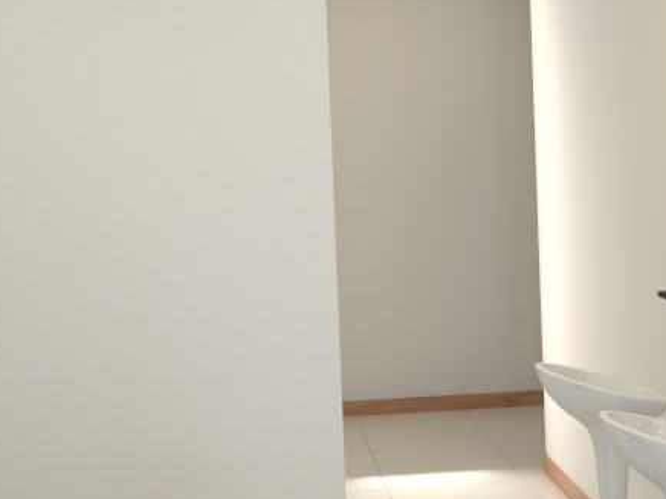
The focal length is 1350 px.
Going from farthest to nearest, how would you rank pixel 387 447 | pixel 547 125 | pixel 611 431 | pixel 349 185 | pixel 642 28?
1. pixel 349 185
2. pixel 387 447
3. pixel 547 125
4. pixel 642 28
5. pixel 611 431

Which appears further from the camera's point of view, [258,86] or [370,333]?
[370,333]

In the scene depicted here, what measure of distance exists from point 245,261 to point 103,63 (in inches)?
35.4

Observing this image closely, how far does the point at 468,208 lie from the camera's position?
338 inches

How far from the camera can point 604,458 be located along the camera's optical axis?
14.4 feet

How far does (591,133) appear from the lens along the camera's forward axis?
18.9 ft

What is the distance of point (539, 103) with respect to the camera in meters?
6.73

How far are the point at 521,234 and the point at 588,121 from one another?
2.85 metres

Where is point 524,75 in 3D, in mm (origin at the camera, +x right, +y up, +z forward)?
(1221, 1109, 8537)

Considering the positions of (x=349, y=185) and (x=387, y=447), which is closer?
(x=387, y=447)

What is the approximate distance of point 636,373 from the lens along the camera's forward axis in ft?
17.4

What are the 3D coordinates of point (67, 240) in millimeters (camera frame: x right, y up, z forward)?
(-975, 36, 5015)

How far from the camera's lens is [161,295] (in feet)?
16.6

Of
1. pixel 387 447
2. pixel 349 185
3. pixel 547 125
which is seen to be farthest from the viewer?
pixel 349 185

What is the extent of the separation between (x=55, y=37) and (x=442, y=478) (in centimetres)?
325

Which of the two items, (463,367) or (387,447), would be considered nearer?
(387,447)

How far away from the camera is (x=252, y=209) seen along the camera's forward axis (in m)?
5.05

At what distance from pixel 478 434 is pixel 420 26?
8.39ft

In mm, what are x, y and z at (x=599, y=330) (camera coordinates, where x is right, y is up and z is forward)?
(1149, -347, 5819)

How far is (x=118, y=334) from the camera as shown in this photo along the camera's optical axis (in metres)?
5.05

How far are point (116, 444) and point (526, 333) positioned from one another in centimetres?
413

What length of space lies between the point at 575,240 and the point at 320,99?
1696 mm

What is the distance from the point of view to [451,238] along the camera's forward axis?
28.2 feet
